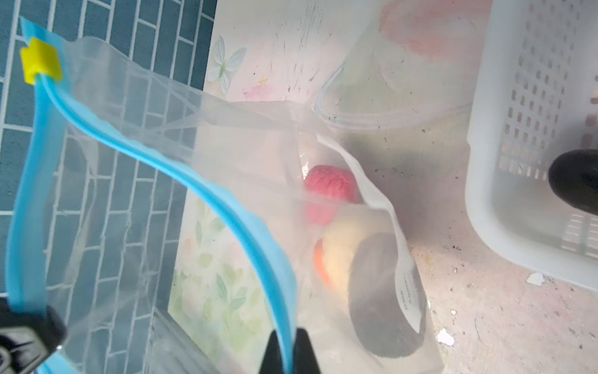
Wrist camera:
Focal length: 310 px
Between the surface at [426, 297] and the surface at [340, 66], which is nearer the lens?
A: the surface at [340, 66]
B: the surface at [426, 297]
B
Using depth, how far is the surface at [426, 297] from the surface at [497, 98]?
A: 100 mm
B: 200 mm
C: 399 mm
B
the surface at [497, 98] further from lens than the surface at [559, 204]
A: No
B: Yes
A
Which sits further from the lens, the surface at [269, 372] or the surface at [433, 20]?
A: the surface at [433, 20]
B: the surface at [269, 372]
A
